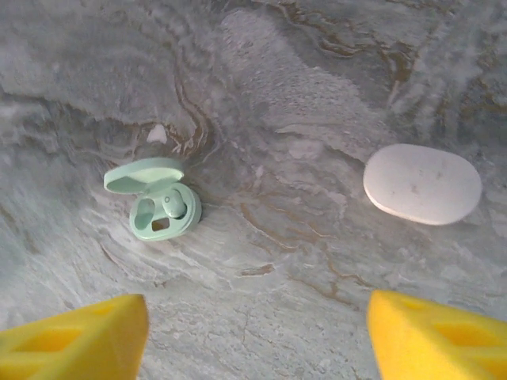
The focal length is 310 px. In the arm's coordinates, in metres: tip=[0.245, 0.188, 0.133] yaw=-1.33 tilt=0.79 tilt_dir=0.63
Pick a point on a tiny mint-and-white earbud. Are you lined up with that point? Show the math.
Tiny mint-and-white earbud: at (175, 207)
Going straight down, the gripper lands at: (323, 291)
Offset right in the picture ≈ -0.098 m
Offset up in the picture ≈ 0.059 m
Picture right, in the arm's axes = (cos(yaw), sin(yaw)) = (cos(-1.33), sin(-1.33)) = (0.238, -0.971)
Picture up, in the arm's axes = (-sin(yaw), cos(yaw)) = (0.971, 0.238)
Move = offset right × picture right + offset up × picture up = -0.098 × (0.238, -0.971) + 0.059 × (0.971, 0.238) = (0.034, 0.109) m
New position = tip + move = (0.245, 0.188) + (0.034, 0.109) = (0.279, 0.297) m
Distance to move = √(0.034² + 0.109²) = 0.114 m
Lined up (within 0.02 m)? 0.114 ≥ 0.02, so no
